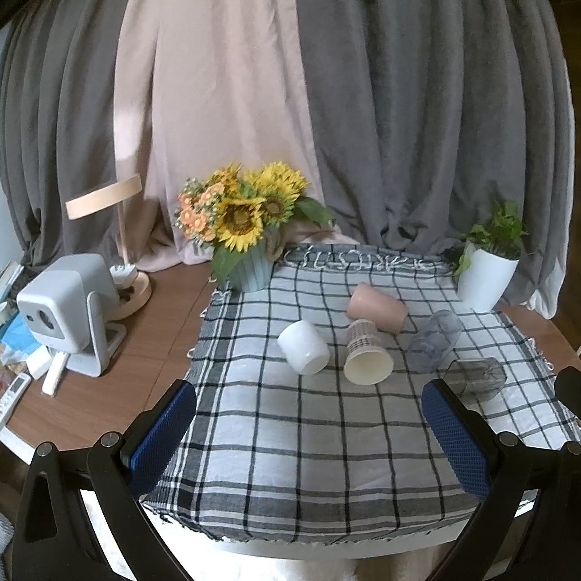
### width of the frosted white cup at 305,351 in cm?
6.0 cm.

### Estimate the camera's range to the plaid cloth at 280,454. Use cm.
30.5 cm.

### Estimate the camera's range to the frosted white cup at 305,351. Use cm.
38.8 cm.

